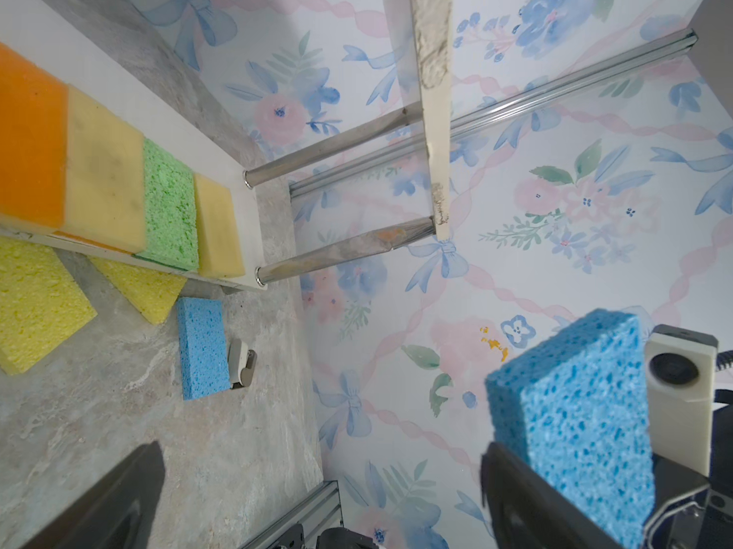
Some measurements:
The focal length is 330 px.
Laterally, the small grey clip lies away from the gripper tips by 12 centimetres to the left.
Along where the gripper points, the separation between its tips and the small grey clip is 32 centimetres.
